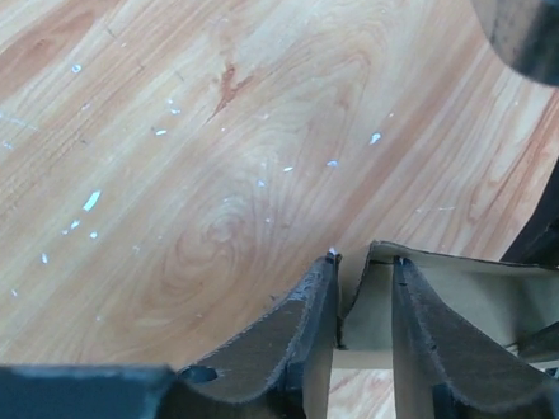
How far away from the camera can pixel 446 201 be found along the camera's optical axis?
0.261 metres

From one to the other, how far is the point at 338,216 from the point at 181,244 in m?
0.068

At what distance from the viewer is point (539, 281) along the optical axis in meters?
0.159

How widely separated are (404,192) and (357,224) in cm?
3.0

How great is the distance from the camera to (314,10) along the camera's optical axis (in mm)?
266

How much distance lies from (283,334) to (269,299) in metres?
0.139

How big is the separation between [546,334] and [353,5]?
0.622 ft

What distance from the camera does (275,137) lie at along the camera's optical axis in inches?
9.71

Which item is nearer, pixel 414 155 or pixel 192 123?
pixel 192 123

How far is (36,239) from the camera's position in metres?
0.216

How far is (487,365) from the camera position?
0.076 m

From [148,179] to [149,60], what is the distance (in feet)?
0.170

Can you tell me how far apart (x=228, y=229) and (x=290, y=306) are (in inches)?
5.07

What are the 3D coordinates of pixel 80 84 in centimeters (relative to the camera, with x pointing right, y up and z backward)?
(-7.7, 5.0, -23.2)

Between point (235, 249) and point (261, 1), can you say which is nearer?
point (235, 249)

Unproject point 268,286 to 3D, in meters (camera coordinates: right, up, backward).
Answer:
(-0.004, -0.032, -0.232)

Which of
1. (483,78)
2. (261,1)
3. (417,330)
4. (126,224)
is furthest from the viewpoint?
(483,78)

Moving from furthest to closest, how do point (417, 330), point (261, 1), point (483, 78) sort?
point (483, 78)
point (261, 1)
point (417, 330)

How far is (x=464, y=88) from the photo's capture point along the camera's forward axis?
27.8 cm

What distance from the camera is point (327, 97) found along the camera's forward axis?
0.257 m

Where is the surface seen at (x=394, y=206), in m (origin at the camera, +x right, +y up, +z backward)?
(0.054, 0.002, -0.254)

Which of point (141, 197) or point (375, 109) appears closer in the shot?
point (141, 197)

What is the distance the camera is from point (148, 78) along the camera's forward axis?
239mm
